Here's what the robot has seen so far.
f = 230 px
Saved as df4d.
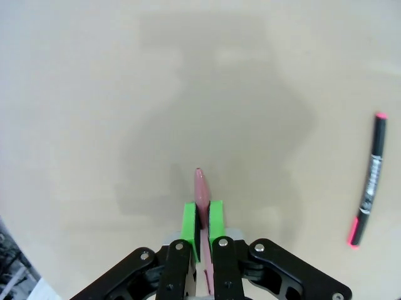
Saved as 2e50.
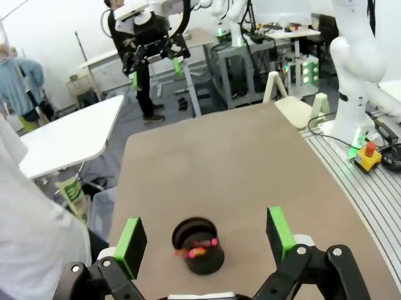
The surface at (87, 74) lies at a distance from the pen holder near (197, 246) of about 4.112 m.
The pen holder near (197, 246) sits 0.378 m from the camera.
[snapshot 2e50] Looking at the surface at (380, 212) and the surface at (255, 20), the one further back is the surface at (255, 20).
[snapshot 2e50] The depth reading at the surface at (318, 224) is 0.441 m.
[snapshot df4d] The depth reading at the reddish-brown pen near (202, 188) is 0.160 m.
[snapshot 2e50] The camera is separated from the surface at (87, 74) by 3.564 m.
